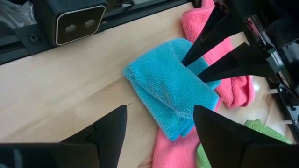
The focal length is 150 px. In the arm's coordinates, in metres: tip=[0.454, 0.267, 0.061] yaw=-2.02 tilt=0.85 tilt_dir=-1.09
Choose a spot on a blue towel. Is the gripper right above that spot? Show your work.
Blue towel: at (170, 86)
Where the gripper would land: (121, 117)
Gap right in the picture ≈ 0.031 m
Gap up in the picture ≈ 0.028 m
Picture right, in the arm's axes = (cos(yaw), sin(yaw)) = (cos(-2.02), sin(-2.02)) = (-0.434, -0.901)
Picture up, in the arm's axes = (-sin(yaw), cos(yaw)) = (0.901, -0.434)
Move = gap right * picture right + gap up * picture up = 0.031 * (-0.434, -0.901) + 0.028 * (0.901, -0.434) = (0.012, -0.040) m
Target = tip + move = (0.454, 0.267) + (0.012, -0.040) = (0.466, 0.227) m
Distance to move = sqrt(0.012^2 + (-0.040)^2) = 0.042 m
Lined up (within 0.02 m)? 0.042 >= 0.02, so no
